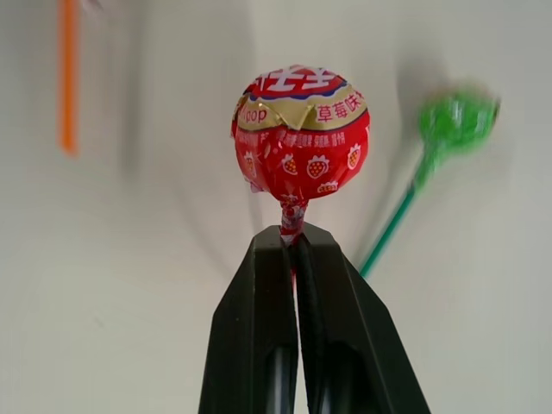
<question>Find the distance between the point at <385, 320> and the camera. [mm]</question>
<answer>65 mm</answer>
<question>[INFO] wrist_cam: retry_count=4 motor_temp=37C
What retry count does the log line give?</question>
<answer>4 retries</answer>
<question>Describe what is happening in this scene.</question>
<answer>A dark two-fingered gripper is holding a wrapped lollipop with a strawberry pattern by its stick. Below it, out of focus, a green lollipop lies on a pale surface. Part of an orange stick shows at the upper left.</answer>
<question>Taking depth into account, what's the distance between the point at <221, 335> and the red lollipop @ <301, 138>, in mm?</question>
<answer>43 mm</answer>
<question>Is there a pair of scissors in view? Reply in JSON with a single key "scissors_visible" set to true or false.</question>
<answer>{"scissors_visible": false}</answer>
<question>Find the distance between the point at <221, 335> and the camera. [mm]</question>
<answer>63 mm</answer>
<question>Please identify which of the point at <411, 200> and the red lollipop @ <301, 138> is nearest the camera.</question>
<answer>The red lollipop @ <301, 138></answer>
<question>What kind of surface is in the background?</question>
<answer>It is a plain, pale, off-white surface.</answer>
